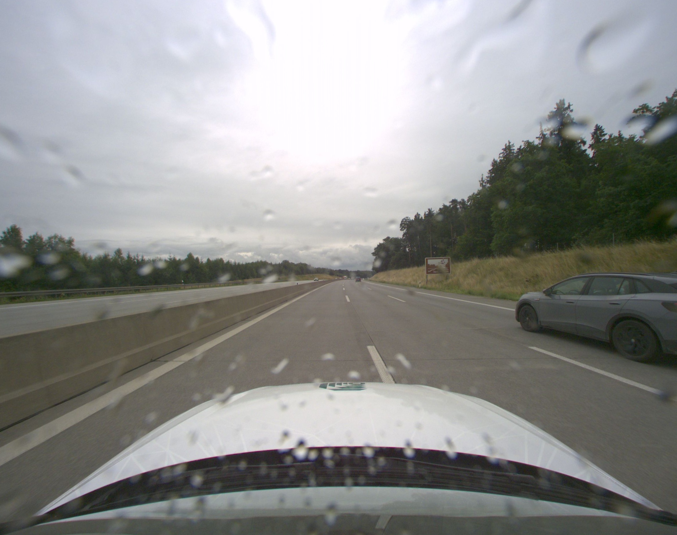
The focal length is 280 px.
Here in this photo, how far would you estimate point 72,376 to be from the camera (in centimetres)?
364

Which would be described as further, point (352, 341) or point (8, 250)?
point (8, 250)

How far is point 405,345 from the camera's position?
6.20 meters

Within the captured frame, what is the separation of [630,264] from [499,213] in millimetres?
29201

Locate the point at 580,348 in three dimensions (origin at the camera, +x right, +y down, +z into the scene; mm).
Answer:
(5041, 1667, 5789)

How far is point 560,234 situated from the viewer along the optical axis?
39647 mm

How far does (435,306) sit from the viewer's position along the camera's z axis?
47.1 feet

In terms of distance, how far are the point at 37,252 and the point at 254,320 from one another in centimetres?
6669

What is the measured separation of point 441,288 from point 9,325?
114 ft

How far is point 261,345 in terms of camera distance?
6.28m

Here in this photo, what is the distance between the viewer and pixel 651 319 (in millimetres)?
4726

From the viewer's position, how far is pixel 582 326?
608cm

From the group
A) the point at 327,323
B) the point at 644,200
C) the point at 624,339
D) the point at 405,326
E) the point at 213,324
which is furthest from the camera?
the point at 644,200

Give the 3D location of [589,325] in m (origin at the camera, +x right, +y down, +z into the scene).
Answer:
(5.27, 1.20, 5.86)

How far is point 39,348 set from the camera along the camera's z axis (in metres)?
3.37

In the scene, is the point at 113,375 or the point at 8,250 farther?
the point at 8,250

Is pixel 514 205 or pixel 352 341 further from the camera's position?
pixel 514 205

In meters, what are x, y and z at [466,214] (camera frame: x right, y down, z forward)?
(27.80, -11.26, 61.55)

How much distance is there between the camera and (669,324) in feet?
14.7

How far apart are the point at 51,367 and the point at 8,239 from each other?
6751cm

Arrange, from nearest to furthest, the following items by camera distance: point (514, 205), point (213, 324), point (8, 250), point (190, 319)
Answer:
point (190, 319)
point (213, 324)
point (514, 205)
point (8, 250)

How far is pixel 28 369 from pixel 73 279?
73628 millimetres

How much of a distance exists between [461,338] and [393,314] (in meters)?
4.57
